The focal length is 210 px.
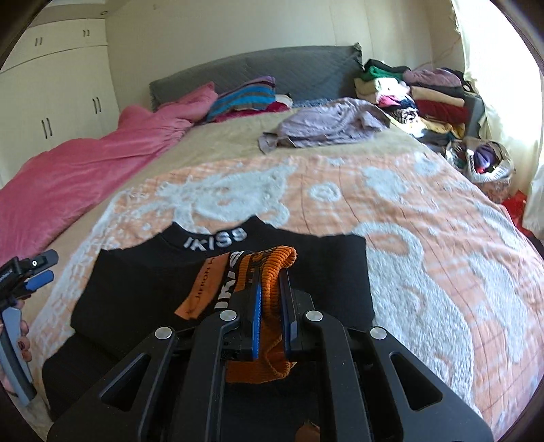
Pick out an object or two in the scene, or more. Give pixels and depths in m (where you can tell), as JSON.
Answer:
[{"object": "crumpled lilac garment", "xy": [326, 126], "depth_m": 0.656}, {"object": "pink duvet", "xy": [85, 170]}, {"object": "grey headboard", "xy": [272, 68], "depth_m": 1.510}]

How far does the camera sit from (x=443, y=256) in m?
0.205

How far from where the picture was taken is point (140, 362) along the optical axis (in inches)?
1.88

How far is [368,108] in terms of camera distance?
0.628m

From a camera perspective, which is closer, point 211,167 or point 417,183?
point 417,183

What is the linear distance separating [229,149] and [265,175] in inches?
13.92

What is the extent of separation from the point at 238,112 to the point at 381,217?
1.504m

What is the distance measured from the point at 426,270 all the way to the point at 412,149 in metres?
0.528

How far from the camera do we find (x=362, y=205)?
327mm

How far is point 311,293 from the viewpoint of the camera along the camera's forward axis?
191 millimetres

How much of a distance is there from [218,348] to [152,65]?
2792 millimetres

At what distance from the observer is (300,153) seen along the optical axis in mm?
576

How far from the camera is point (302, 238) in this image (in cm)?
27.0

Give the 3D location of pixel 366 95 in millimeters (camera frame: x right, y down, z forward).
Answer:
(778, -1032, 1324)

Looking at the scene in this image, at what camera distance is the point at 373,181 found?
38.8 cm

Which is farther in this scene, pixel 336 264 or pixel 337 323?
pixel 336 264

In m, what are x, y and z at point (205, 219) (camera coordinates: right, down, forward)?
(-0.115, -0.007, 0.358)

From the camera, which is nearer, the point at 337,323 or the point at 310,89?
the point at 337,323
